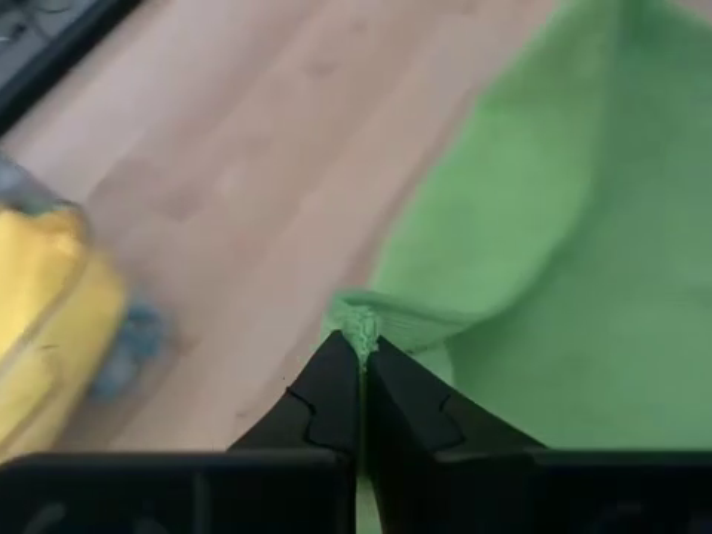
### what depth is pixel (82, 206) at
About 12.2 in

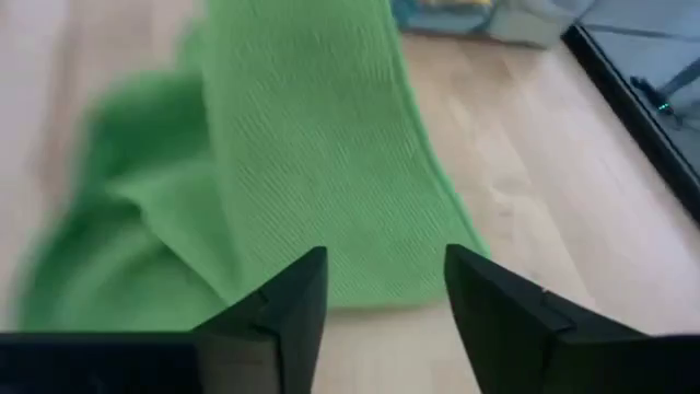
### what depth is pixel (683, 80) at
About 84.1 in

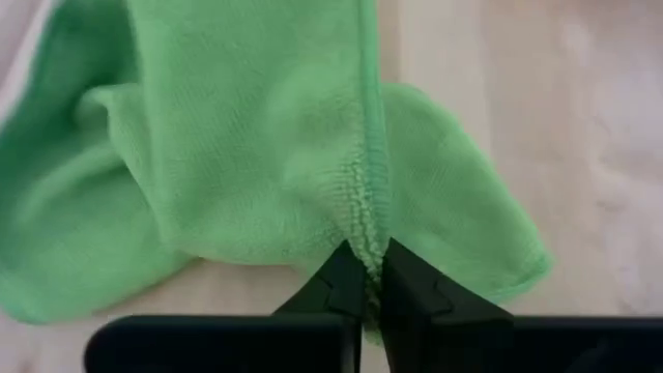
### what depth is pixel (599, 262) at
About 6.0 in

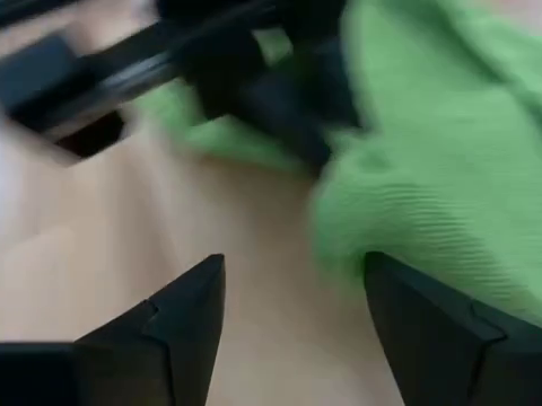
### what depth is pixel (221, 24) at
About 5.0 in

